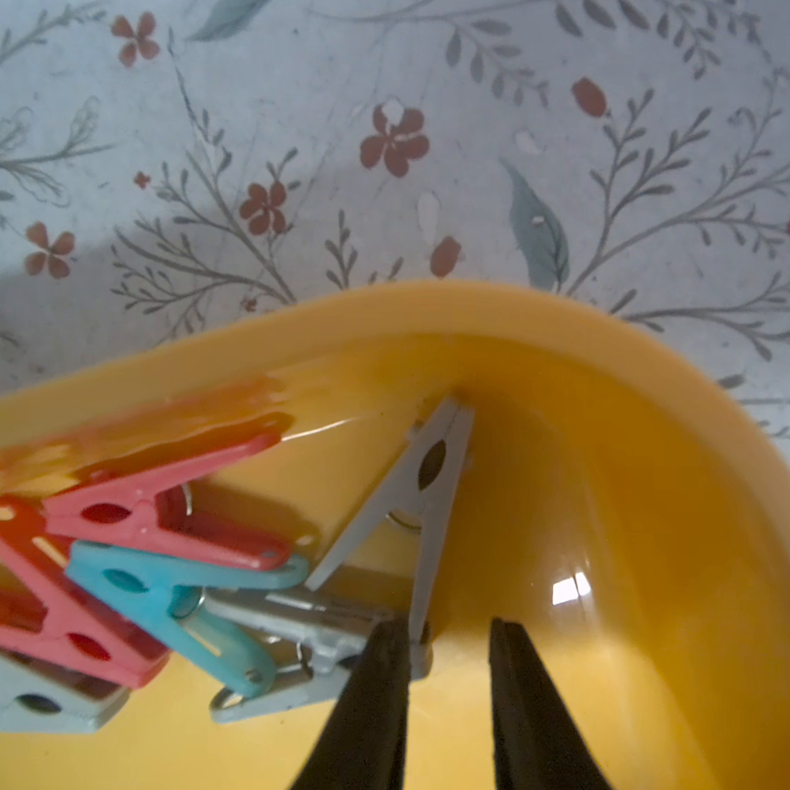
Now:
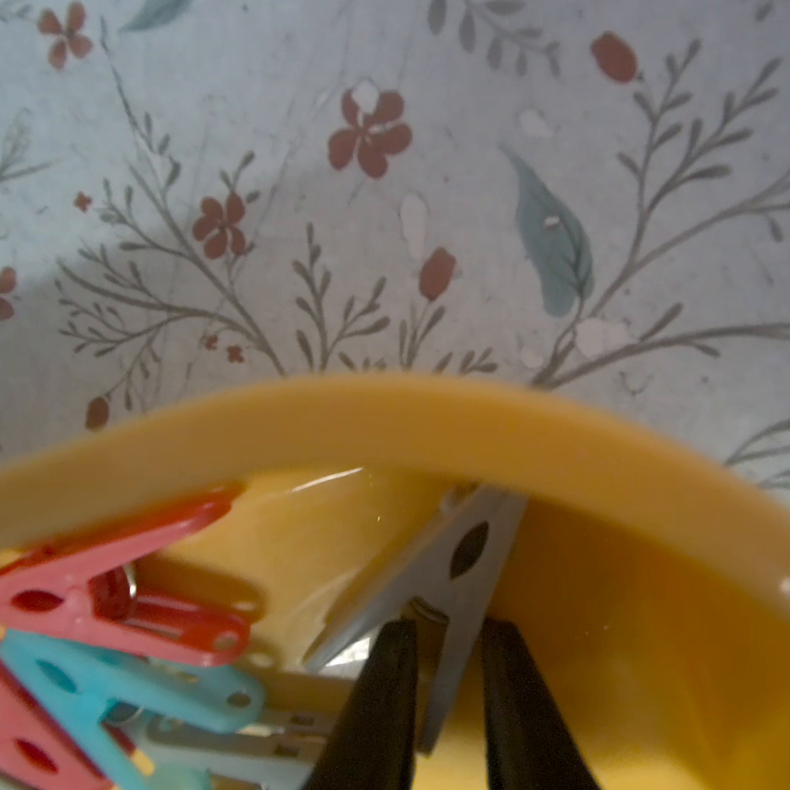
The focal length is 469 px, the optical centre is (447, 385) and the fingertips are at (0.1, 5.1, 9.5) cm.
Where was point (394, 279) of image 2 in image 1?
[410, 259]
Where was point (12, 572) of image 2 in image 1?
[80, 489]
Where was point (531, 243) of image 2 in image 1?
[521, 237]
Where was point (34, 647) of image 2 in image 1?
[96, 555]
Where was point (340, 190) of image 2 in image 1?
[368, 184]
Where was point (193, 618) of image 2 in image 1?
[241, 533]
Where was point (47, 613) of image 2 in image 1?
[114, 524]
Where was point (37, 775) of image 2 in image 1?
[89, 663]
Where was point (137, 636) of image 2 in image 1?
[197, 542]
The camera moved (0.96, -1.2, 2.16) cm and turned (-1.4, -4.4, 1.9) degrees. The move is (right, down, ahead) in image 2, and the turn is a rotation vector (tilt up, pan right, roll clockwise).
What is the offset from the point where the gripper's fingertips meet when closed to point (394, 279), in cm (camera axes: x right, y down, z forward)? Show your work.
Match in image 1: (410, 259)
Lens distortion: small
Corrected for the turn = (410, 259) rotated by (1.4, 4.4, -1.9) degrees = (442, 248)
Disparity in x = 442 − 394 = 48 px
Pixels from centre = 442 − 447 = -5 px
Depth = (focal length × move right − pixels from centre × move ahead) / disparity = (469 × 0.96 − (-5) × 2.16) / 48 = (450.24 − (-10.8)) / 48 = 461.04 / 48 = 9.6 cm
Right of the camera ≈ -1.1 cm
Down from the camera ≈ -2.0 cm
Offset = (right, down, depth) − fingertips = (-1.1, -2.0, 9.6) − (0.1, 5.1, 9.5) = (-1.2, -7.1, 0.1) cm
Is that point where the fingertips would close? no
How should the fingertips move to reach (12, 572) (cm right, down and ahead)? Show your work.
Match in image 1: (80, 489)
Lens distortion: small
Corrected for the turn = (80, 489) rotated by (1.4, 4.4, -1.9) degrees = (140, 483)
Disparity in x = 140 − 12 = 128 px
Pixels from centre = 140 − 447 = -307 px
Depth = (focal length × move right − pixels from centre × move ahead) / disparity = (469 × 0.96 − (-307) × 2.16) / 128 = (450.24 − (-663.12)) / 128 = 1113.36 / 128 = 8.7 cm
Right of the camera ≈ -8.1 cm
Down from the camera ≈ 3.3 cm
Offset = (right, down, depth) − fingertips = (-8.1, 3.3, 8.7) − (0.1, 5.1, 9.5) = (-8.2, -1.8, -0.8) cm
Is that point where the fingertips would close? no
